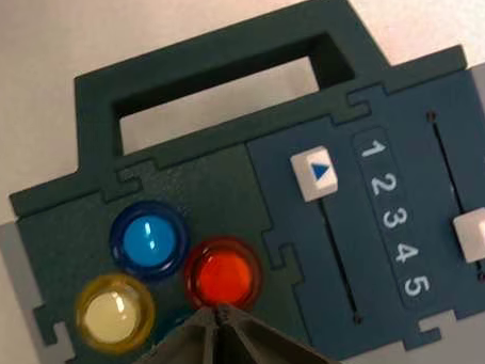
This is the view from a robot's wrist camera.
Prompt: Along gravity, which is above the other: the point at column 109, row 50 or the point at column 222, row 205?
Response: the point at column 222, row 205

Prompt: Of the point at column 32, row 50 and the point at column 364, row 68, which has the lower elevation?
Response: the point at column 32, row 50

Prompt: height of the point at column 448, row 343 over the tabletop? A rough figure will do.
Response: around 86 millimetres

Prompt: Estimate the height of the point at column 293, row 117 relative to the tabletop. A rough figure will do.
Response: around 87 millimetres

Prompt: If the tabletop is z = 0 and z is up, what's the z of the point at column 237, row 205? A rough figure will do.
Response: around 87 millimetres

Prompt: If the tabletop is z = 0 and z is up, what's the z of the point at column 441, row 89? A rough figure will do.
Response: around 87 millimetres

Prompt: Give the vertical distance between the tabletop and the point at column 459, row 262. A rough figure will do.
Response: around 86 millimetres

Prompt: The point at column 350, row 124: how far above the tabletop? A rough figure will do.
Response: around 87 millimetres

